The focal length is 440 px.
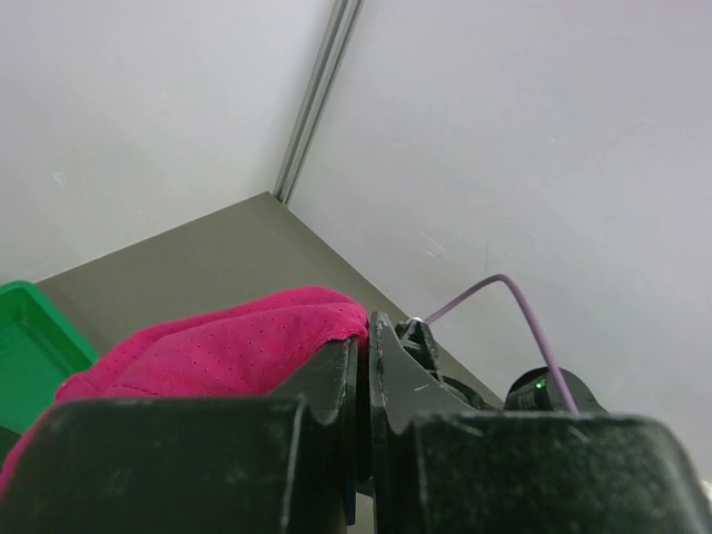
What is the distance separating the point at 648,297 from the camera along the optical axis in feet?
2.009

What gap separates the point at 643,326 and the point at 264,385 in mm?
675

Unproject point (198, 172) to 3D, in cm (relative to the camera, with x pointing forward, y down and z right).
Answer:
(69.9, -15.3, -26.3)

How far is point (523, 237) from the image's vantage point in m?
0.678

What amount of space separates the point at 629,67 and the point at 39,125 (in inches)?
26.54

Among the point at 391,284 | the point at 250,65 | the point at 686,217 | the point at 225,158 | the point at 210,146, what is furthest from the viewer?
the point at 391,284

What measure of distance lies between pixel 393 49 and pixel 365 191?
0.811ft

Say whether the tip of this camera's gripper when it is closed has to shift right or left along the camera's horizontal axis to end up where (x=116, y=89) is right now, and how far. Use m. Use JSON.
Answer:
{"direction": "left", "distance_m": 0.281}

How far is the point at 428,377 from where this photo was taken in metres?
0.090

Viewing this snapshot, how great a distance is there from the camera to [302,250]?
831 mm

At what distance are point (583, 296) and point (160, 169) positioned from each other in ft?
2.171

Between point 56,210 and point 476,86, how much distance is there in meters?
0.589

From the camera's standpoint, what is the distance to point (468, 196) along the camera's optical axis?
2.302ft

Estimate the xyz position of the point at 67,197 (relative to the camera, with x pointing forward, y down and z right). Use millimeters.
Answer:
(537, -88, -368)

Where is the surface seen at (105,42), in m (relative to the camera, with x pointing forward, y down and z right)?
(0.447, -0.234, -0.267)

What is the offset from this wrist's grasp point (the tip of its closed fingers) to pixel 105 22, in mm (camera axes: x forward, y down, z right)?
(285, -267, -261)

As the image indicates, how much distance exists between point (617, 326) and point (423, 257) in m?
0.330

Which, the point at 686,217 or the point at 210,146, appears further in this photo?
the point at 210,146

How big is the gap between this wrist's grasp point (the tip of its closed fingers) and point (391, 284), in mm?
713

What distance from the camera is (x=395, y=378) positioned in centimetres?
8.8

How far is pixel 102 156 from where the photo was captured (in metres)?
0.536

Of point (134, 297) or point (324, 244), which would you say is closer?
point (134, 297)

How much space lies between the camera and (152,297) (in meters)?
0.644

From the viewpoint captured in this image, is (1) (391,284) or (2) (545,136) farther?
(1) (391,284)

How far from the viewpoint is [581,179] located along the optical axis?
1.968 feet

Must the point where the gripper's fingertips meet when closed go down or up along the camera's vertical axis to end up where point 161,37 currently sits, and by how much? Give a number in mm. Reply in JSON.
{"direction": "up", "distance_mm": 282}

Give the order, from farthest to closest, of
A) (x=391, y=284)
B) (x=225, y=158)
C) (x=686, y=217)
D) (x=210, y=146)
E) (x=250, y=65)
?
(x=391, y=284)
(x=225, y=158)
(x=210, y=146)
(x=250, y=65)
(x=686, y=217)
